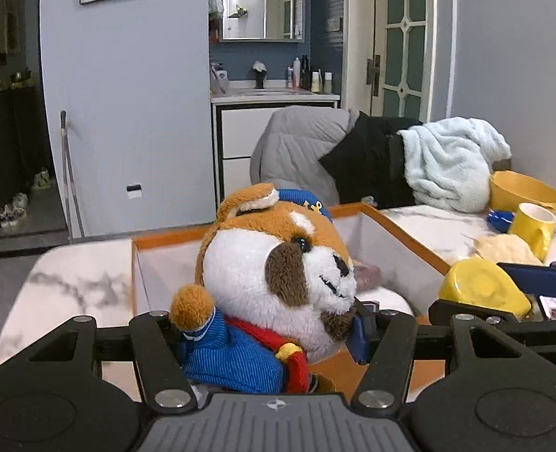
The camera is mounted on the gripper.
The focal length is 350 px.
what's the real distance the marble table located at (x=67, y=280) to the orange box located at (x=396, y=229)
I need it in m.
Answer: The marble table located at (x=67, y=280) and the orange box located at (x=396, y=229) are 0.475 metres apart.
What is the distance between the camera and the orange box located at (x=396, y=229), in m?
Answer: The camera sees the orange box located at (x=396, y=229) at a depth of 0.392 metres.
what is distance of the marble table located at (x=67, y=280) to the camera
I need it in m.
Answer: The image puts the marble table located at (x=67, y=280) at a depth of 0.461 metres.
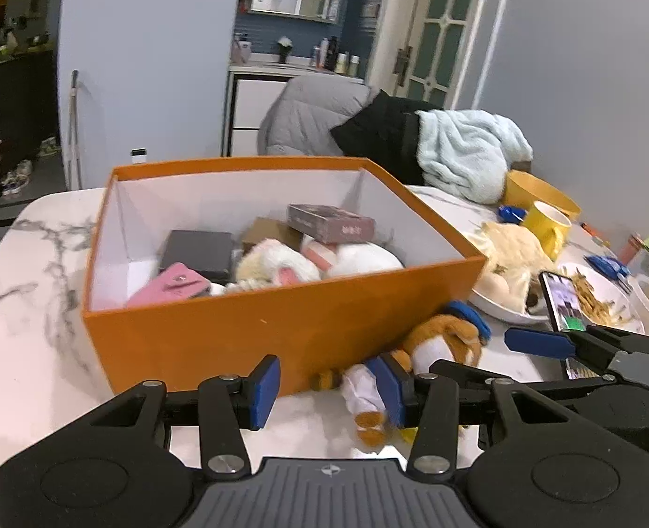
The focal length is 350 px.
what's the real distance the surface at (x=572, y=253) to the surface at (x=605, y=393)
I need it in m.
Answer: The surface at (x=572, y=253) and the surface at (x=605, y=393) are 0.669 metres apart.
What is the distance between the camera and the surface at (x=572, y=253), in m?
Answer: The camera sees the surface at (x=572, y=253) at a depth of 0.624 metres.
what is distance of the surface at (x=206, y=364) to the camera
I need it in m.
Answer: The image puts the surface at (x=206, y=364) at a depth of 0.204 metres.
